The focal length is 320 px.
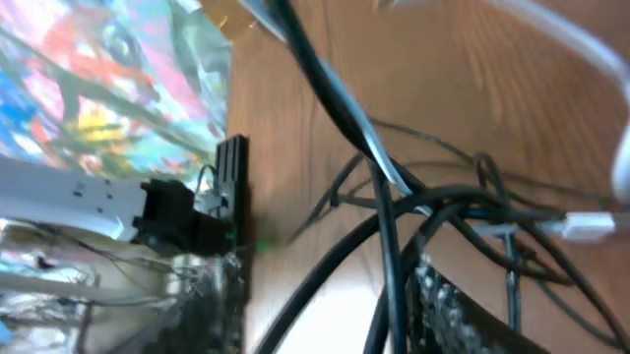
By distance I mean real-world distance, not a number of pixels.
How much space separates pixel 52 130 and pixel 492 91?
4.367 feet

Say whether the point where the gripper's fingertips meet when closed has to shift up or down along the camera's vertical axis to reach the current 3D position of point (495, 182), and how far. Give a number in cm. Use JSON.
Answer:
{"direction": "up", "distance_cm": 2.7}

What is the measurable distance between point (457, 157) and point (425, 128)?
6.1cm

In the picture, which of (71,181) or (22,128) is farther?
(22,128)

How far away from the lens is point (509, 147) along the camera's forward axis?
1.152ft

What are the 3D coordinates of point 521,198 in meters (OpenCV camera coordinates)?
(0.215, 0.023, 0.325)

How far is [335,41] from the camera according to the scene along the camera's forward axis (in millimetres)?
590

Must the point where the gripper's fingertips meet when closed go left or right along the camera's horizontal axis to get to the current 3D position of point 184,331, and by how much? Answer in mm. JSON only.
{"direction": "left", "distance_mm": 27}

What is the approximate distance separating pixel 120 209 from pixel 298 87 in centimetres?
36.3

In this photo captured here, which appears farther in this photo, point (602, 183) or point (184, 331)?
point (602, 183)

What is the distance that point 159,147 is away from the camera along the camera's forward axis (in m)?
1.214

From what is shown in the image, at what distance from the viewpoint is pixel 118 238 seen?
14.21 inches

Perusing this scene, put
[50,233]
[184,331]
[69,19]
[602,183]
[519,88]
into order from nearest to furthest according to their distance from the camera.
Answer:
[184,331]
[602,183]
[50,233]
[519,88]
[69,19]

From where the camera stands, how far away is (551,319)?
27.6cm

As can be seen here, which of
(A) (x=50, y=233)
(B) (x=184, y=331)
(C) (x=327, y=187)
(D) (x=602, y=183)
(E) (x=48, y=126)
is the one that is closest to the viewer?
(B) (x=184, y=331)

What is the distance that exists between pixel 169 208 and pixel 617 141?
1.605ft

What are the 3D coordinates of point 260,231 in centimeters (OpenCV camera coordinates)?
(-8.1, 8.8, 50.2)

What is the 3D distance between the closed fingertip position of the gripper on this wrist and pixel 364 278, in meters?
0.305

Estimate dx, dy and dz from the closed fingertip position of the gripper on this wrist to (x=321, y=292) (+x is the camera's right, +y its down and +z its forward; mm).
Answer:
(12, 113, 308)

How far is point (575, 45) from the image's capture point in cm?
35.7

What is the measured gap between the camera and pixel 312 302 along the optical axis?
404 millimetres

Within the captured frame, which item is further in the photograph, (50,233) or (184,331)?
(50,233)

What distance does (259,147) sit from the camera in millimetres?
584

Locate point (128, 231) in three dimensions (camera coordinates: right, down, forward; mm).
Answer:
(-213, 65, 369)

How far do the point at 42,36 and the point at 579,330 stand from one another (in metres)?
1.167

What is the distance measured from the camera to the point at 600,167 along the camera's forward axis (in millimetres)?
300

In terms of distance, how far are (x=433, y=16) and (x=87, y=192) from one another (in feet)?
1.728
